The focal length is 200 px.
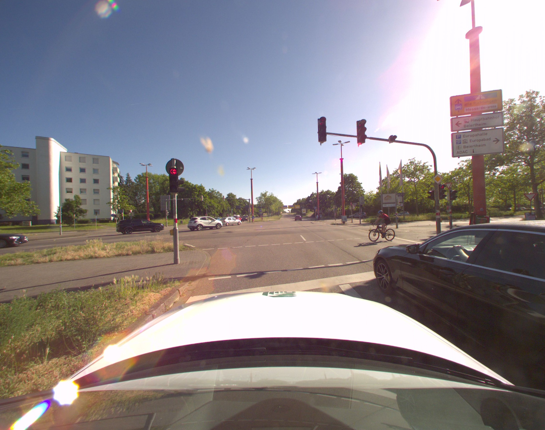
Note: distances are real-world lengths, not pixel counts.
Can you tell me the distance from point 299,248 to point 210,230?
1712cm

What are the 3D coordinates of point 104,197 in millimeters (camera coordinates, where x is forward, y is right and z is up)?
(56331, -47436, 4383)

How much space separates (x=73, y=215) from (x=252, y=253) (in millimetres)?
53883

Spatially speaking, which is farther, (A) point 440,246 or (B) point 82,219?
(B) point 82,219

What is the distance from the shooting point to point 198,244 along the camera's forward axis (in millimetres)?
11739

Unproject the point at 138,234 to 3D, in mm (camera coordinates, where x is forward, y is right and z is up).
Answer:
(22057, -14936, -2164)

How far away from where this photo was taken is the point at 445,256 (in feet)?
9.43

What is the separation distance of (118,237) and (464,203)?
100632 millimetres

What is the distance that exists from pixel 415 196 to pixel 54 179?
80.5m

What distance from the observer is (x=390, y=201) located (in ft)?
112

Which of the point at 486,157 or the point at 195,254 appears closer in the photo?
the point at 195,254

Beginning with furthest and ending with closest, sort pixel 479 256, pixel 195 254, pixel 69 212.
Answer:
pixel 69 212, pixel 195 254, pixel 479 256

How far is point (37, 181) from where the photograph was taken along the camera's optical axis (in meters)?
49.9

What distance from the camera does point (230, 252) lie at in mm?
8714

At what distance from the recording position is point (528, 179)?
22586mm

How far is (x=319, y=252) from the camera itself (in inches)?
336

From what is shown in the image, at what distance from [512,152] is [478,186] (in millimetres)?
25276

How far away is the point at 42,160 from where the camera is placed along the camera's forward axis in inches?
1872

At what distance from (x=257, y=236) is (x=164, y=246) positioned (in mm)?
6709

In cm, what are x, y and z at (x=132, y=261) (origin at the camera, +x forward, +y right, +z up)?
(758, -535, -174)

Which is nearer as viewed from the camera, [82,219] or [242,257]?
[242,257]

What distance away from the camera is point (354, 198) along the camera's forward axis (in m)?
65.3

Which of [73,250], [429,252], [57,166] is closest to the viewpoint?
[429,252]
